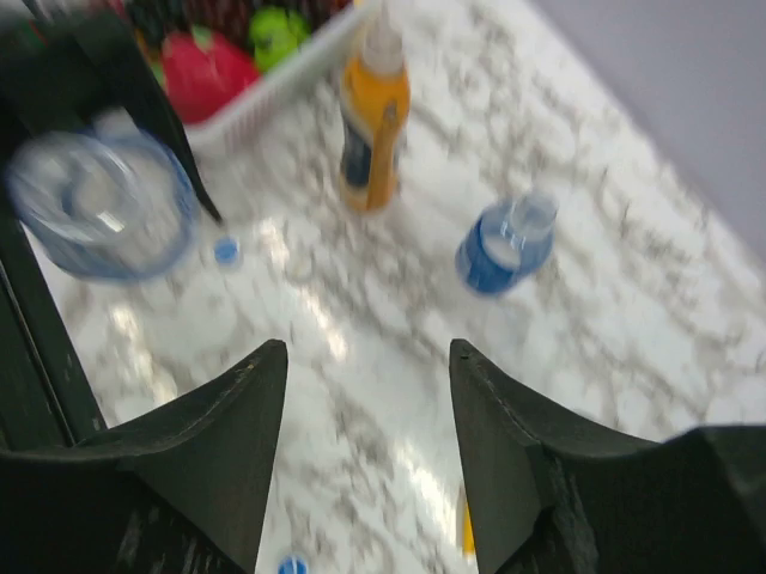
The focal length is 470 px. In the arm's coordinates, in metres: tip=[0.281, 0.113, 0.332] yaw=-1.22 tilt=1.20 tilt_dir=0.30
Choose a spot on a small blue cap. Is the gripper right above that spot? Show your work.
Small blue cap: pixel (228, 248)
Going straight down, the gripper lands at: (345, 416)
Error right in the image ≈ -0.126 m
Error up in the image ≈ 0.172 m
Image right, in the arm's axes = (cos(yaw), sin(yaw)) = (cos(-1.22), sin(-1.22)) = (0.344, -0.939)
Image up, in the arm's axes = (-sin(yaw), cos(yaw)) = (0.939, 0.344)
Move = error right × image right + error up × image up = -0.126 × (0.344, -0.939) + 0.172 × (0.939, 0.344) = (0.118, 0.177) m
New position = tip + move = (0.281, 0.113) + (0.118, 0.177) = (0.399, 0.290) m
Distance to move = √(0.118² + 0.177²) = 0.213 m
Lined up (within 0.02 m)? 0.213 ≥ 0.02, so no
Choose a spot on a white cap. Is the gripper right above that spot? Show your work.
White cap: pixel (381, 48)
Going straight down, the gripper lands at: (345, 416)
Error right in the image ≈ 0.018 m
Error up in the image ≈ 0.245 m
Image right, in the arm's axes = (cos(yaw), sin(yaw)) = (cos(-1.22), sin(-1.22)) = (0.344, -0.939)
Image up, in the arm's axes = (-sin(yaw), cos(yaw)) = (0.939, 0.344)
Move = error right × image right + error up × image up = 0.018 × (0.344, -0.939) + 0.245 × (0.939, 0.344) = (0.236, 0.067) m
New position = tip + move = (0.281, 0.113) + (0.236, 0.067) = (0.517, 0.180) m
Distance to move = √(0.236² + 0.067²) = 0.245 m
Lined up (within 0.02 m)? 0.245 ≥ 0.02, so no
